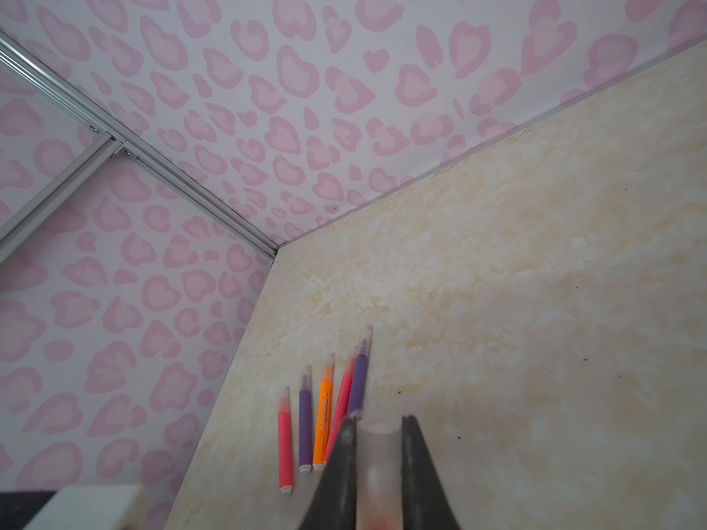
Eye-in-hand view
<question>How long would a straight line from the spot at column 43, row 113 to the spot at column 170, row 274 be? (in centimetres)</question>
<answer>34.0 centimetres</answer>
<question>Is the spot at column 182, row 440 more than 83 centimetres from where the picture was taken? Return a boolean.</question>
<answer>false</answer>
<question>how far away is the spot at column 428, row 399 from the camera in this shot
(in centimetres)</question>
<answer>31.0 centimetres</answer>
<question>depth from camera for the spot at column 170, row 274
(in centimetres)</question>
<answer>69.0 centimetres</answer>
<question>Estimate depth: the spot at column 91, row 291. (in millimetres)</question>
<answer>590 millimetres</answer>
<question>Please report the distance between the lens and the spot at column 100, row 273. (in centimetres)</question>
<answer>60.5 centimetres</answer>
